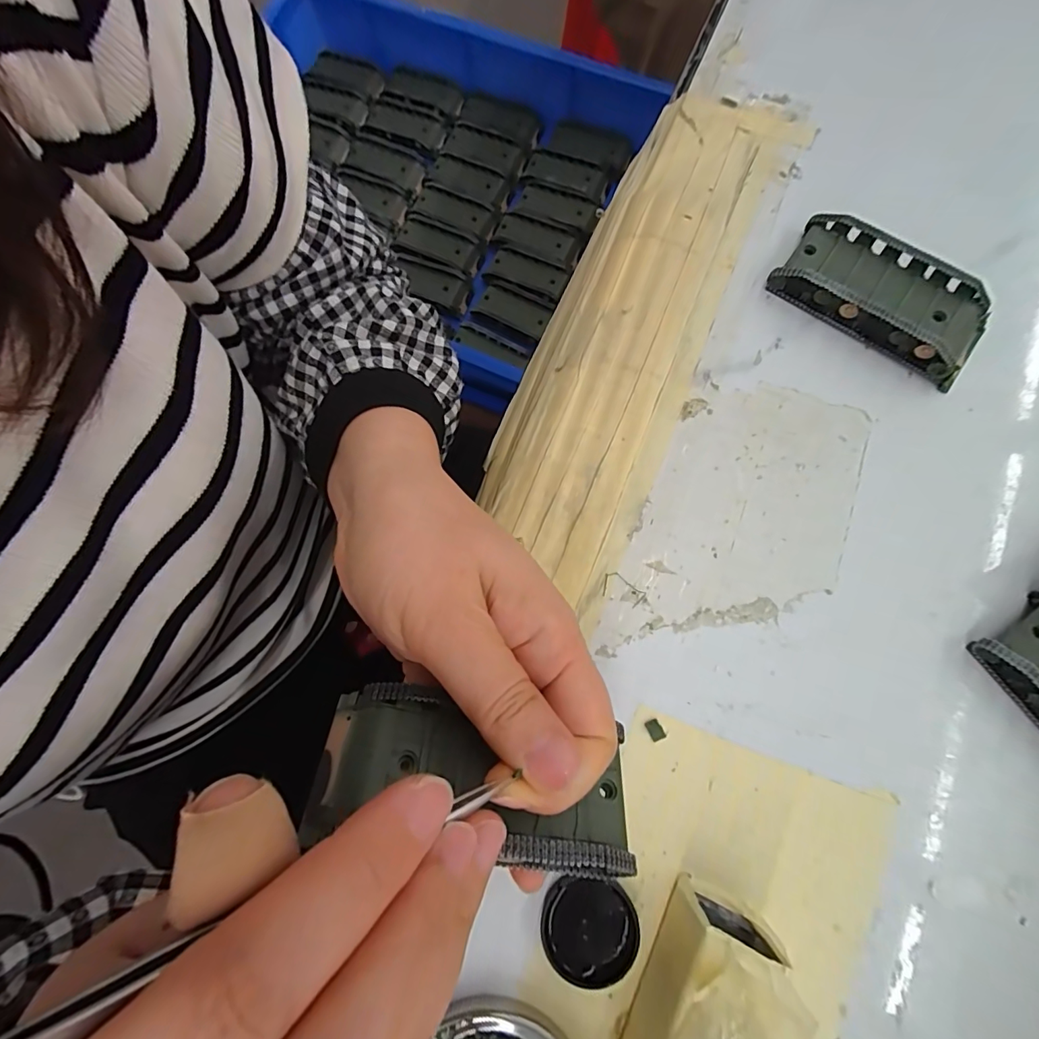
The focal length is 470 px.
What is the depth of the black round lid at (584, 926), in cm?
17.8
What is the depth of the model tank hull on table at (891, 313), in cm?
22.8
